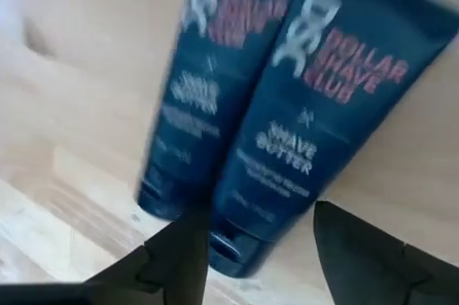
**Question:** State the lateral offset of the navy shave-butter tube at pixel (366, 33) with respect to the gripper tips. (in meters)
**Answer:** Right 0.020 m.

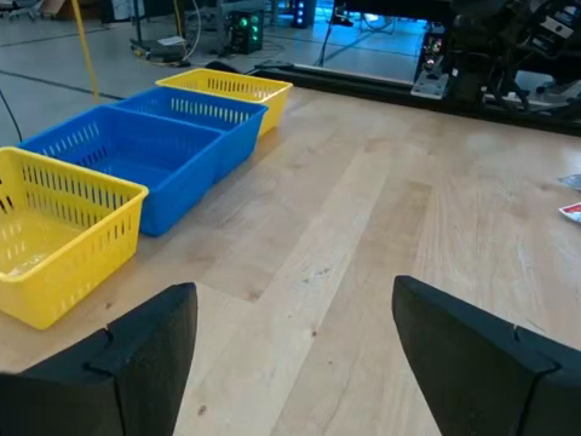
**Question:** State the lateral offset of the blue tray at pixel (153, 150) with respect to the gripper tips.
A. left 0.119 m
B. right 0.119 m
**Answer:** A. left 0.119 m

